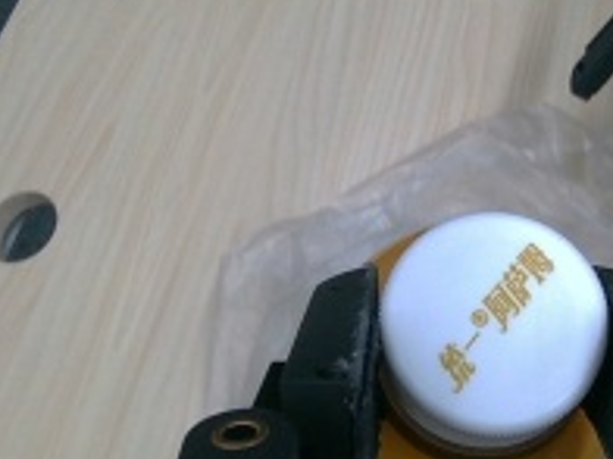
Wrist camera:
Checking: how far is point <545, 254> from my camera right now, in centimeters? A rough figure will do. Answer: Roughly 9 cm from the viewpoint.
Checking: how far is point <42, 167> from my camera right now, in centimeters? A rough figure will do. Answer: Roughly 49 cm from the viewpoint.
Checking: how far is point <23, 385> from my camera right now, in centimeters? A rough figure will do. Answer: Roughly 42 cm from the viewpoint.
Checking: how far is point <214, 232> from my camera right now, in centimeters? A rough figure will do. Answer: Roughly 43 cm from the viewpoint.
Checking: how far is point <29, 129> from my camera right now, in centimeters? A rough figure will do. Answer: Roughly 50 cm from the viewpoint.
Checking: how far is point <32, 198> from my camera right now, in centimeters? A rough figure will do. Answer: Roughly 48 cm from the viewpoint.
